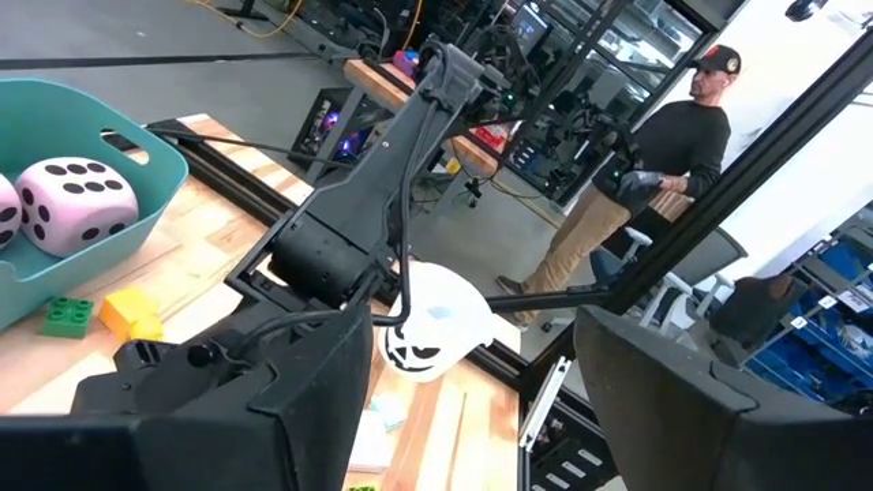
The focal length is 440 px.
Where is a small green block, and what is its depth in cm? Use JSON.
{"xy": [64, 317], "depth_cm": 40.1}
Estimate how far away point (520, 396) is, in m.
0.74
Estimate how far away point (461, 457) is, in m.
0.57
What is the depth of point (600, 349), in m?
0.09
